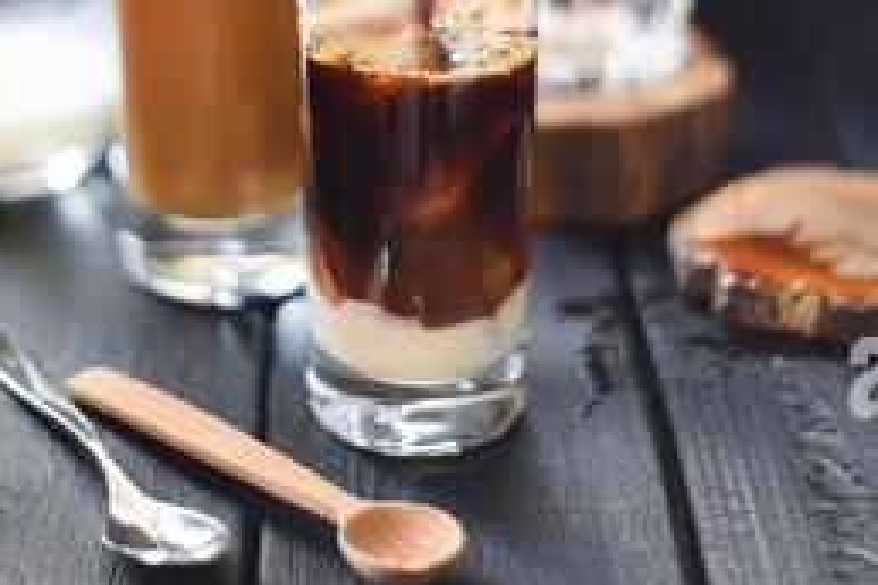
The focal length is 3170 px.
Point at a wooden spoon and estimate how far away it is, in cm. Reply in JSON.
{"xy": [263, 467], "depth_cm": 70.8}
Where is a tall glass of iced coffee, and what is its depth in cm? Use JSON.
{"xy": [416, 117], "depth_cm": 70.5}
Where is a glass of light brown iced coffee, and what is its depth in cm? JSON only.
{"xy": [202, 11], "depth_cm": 78.4}
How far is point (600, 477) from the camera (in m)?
0.719
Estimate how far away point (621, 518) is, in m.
0.704
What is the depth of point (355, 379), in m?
0.729
